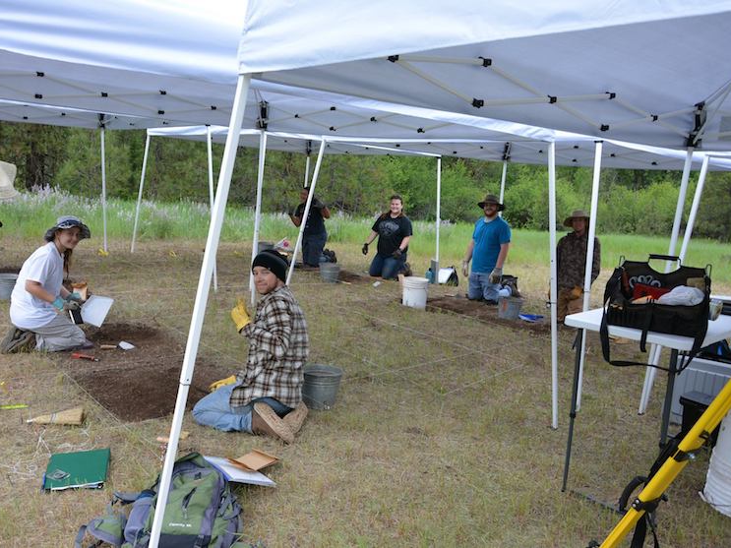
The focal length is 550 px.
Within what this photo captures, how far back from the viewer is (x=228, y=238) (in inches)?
575

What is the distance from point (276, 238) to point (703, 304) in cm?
1379

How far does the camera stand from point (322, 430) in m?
3.85

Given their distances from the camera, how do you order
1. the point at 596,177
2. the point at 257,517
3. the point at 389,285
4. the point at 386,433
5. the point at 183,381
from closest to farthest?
the point at 183,381
the point at 257,517
the point at 386,433
the point at 596,177
the point at 389,285

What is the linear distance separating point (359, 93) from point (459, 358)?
376 cm

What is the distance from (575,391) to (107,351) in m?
4.10

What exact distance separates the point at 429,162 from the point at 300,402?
2947cm

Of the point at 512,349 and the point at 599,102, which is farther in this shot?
the point at 512,349

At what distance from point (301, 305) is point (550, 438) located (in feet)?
14.1

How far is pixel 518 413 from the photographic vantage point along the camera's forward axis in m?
4.46

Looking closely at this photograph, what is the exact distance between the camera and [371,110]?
539cm

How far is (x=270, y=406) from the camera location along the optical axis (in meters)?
3.69

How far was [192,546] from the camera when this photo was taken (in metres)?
2.37

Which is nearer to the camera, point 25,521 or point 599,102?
point 25,521

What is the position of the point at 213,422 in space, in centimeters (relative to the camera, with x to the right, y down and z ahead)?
(-105, 102, 373)

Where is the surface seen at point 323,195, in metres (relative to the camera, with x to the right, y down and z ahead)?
(-1.76, -3.26, 22.70)

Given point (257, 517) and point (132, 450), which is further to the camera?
point (132, 450)

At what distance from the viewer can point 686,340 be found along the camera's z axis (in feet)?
8.69

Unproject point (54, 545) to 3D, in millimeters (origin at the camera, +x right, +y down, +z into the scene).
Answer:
(-1400, 1222, 2426)

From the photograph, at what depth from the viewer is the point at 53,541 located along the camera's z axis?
245 centimetres

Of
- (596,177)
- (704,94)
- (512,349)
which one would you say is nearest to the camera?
(704,94)

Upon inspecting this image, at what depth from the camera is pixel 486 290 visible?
8.87 metres

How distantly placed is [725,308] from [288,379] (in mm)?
2883
